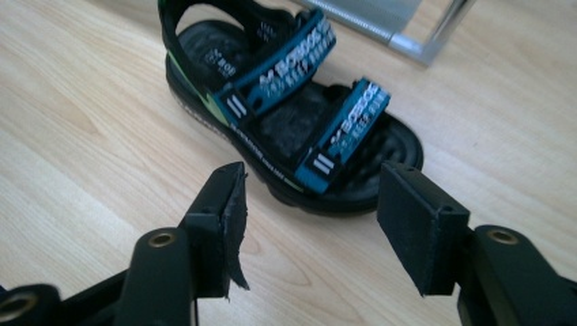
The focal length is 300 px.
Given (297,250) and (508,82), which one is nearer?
(297,250)

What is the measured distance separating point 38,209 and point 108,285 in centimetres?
21.0

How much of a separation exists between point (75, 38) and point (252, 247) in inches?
9.11

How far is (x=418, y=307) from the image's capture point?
188 mm

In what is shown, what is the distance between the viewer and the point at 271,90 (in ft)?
0.459

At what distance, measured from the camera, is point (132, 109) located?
231mm

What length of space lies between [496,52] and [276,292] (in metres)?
0.242

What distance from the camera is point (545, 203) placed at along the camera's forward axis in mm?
199

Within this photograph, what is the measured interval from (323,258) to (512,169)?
147mm

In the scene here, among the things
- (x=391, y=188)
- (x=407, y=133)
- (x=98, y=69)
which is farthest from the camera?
(x=98, y=69)

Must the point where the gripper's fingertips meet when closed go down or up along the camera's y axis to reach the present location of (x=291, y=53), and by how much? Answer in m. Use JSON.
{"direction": "up", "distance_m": 0.057}

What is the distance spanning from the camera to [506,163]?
0.207 metres

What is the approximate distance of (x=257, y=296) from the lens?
0.194m

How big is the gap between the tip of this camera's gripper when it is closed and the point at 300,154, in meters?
0.048

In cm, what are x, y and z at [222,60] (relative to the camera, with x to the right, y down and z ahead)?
(-4.4, -6.9, 19.8)

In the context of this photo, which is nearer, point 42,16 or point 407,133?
point 407,133

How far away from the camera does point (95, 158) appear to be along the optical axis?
22.3 centimetres

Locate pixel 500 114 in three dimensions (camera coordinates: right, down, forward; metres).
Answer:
(0.155, -0.035, 0.215)

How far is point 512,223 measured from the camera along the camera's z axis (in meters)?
0.197

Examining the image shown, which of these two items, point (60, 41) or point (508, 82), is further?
point (60, 41)

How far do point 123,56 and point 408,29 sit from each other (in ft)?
0.765

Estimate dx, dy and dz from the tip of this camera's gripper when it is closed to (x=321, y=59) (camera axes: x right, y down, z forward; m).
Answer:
(0.008, -0.058, 0.034)

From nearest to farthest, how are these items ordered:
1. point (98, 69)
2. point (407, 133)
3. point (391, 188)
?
1. point (391, 188)
2. point (407, 133)
3. point (98, 69)

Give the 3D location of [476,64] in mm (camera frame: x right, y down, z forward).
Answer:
(145, -76, 225)

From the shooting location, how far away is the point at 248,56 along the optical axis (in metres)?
0.195

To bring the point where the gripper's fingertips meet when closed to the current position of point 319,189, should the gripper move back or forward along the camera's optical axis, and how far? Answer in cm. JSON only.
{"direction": "forward", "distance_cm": 4.8}

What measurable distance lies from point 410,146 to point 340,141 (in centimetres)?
5.1
